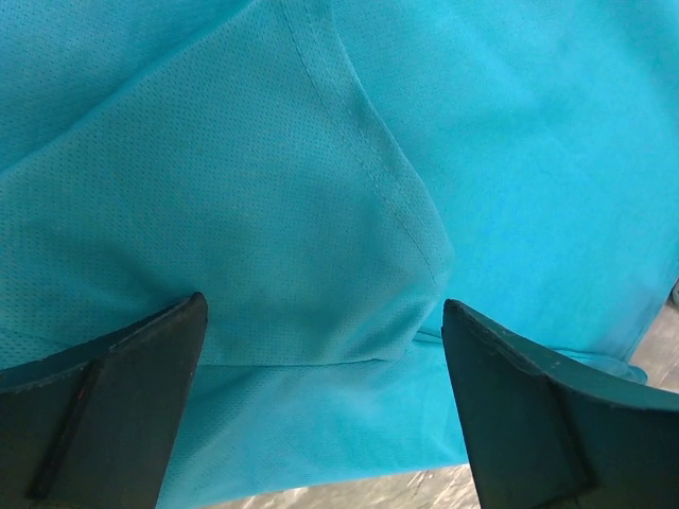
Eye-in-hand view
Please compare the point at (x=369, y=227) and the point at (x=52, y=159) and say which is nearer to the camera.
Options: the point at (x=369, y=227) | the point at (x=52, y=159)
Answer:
the point at (x=52, y=159)
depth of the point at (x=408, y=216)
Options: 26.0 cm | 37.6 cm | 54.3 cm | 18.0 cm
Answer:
18.0 cm
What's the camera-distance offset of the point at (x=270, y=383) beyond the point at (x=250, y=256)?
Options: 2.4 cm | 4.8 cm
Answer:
2.4 cm
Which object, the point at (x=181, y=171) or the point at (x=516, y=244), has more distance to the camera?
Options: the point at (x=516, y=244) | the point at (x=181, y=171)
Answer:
the point at (x=516, y=244)
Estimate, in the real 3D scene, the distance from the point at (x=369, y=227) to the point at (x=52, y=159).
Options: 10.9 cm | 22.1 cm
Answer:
10.9 cm
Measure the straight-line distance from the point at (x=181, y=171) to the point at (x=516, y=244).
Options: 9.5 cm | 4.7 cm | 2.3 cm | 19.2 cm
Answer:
19.2 cm
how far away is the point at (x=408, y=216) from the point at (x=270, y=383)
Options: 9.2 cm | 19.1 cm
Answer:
9.2 cm
